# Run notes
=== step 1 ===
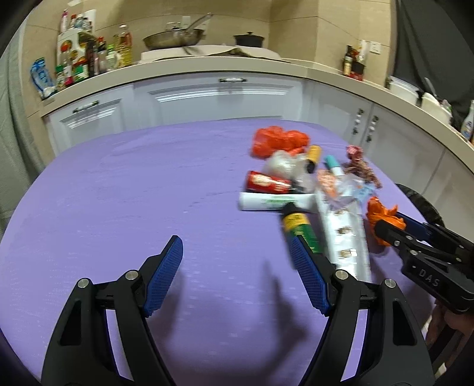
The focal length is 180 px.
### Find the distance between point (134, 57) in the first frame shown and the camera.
Roughly 26.5 in.

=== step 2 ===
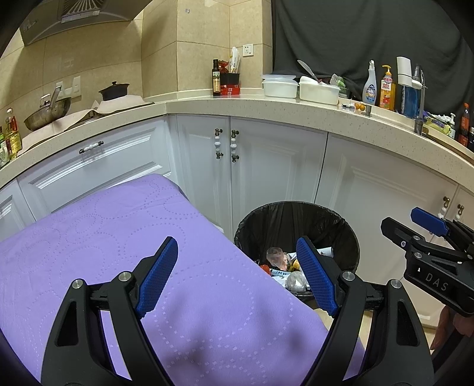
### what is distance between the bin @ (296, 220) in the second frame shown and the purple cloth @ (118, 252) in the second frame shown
Roughly 16.5 in.

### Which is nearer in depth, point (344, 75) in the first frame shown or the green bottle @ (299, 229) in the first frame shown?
The green bottle @ (299, 229) in the first frame shown.

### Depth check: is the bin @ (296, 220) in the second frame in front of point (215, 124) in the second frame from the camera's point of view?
Yep.

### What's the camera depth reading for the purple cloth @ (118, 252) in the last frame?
Roughly 9.0 in.

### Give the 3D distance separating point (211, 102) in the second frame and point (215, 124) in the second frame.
Roughly 3.6 in.

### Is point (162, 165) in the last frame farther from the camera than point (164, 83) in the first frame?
Yep.

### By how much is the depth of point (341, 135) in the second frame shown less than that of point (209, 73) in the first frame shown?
7.7 in.

